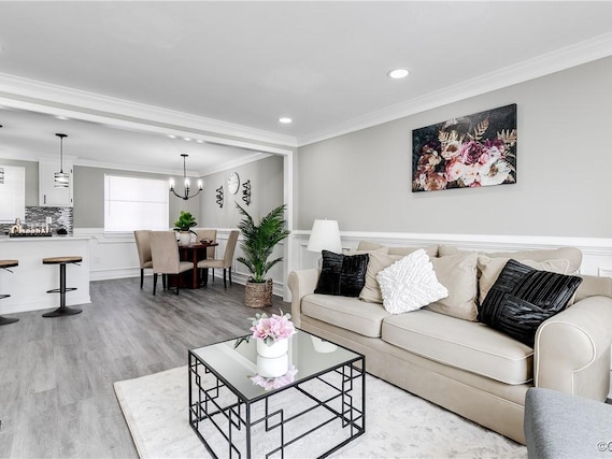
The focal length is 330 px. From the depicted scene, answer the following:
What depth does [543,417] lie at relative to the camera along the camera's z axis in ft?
3.33

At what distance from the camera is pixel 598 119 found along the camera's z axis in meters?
2.15

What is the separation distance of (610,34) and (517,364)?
2150 millimetres

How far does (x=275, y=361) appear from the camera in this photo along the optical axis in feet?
5.34

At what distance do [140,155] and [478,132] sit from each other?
560 cm

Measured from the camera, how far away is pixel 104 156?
6.28 m

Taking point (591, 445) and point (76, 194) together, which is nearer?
point (591, 445)

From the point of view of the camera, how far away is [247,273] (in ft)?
19.9

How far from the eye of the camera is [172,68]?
267 centimetres

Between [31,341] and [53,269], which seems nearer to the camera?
[31,341]

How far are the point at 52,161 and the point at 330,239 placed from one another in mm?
5643

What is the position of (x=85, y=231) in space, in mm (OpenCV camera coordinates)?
(-4298, 42, 6713)

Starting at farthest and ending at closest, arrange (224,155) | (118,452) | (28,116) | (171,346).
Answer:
(224,155), (28,116), (171,346), (118,452)

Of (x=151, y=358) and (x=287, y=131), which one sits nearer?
(x=151, y=358)

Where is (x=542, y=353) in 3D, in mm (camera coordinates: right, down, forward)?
(1125, 587, 1539)

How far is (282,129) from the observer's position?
14.3ft

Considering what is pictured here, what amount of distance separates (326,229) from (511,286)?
211 cm

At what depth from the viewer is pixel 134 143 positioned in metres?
5.29

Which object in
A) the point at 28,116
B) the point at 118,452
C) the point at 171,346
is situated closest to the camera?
the point at 118,452

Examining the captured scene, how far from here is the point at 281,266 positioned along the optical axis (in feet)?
17.5

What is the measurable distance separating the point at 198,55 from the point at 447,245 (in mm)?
2538

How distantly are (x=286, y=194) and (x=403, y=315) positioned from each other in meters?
2.94

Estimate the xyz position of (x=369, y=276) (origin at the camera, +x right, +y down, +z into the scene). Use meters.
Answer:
(0.54, 0.40, 2.83)
